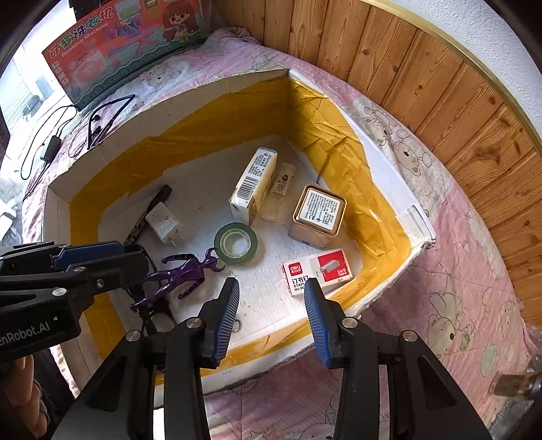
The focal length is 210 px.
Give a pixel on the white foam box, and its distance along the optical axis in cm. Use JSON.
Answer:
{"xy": [390, 176], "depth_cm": 14.3}

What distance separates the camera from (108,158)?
163mm

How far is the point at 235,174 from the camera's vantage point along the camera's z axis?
0.263 meters

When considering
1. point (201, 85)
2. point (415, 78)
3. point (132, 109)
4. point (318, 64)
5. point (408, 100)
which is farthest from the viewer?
point (318, 64)

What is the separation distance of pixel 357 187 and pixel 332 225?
0.046 m

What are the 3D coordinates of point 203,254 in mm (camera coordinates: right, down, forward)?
(-78, 29, 230)

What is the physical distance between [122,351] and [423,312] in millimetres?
316

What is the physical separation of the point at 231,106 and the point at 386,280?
22.3cm

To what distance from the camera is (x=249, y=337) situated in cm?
20.2

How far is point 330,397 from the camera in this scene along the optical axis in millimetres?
179

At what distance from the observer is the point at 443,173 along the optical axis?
11.24 inches

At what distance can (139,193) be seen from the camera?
0.234 meters

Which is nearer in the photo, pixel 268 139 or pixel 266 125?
pixel 266 125

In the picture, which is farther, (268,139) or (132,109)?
(132,109)

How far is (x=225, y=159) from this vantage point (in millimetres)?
270

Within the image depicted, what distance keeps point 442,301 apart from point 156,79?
2.362 feet

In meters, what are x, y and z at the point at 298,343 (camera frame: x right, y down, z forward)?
(0.016, 0.068, 0.111)

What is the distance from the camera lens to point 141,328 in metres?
0.194
